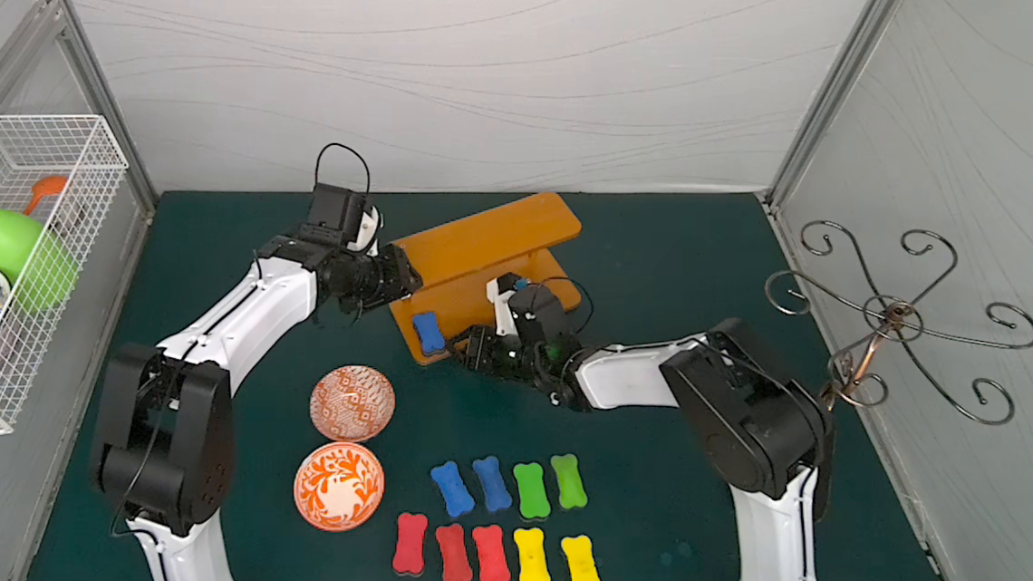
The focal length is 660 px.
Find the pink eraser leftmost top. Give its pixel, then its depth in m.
(410, 556), 0.822 m
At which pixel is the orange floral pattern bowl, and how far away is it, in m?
(339, 487), 0.880 m
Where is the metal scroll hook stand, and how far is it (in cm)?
(790, 292), 69.0 cm
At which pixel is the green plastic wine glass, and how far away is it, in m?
(16, 252), 0.642 m
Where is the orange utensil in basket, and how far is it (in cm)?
(42, 188), 79.2 cm
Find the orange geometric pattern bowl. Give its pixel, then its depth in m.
(350, 402), 0.959 m
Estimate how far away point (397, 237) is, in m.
0.981
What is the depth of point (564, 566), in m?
0.811
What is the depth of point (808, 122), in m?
1.132
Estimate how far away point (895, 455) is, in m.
0.973
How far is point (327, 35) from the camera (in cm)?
102.0
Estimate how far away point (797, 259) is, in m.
1.212
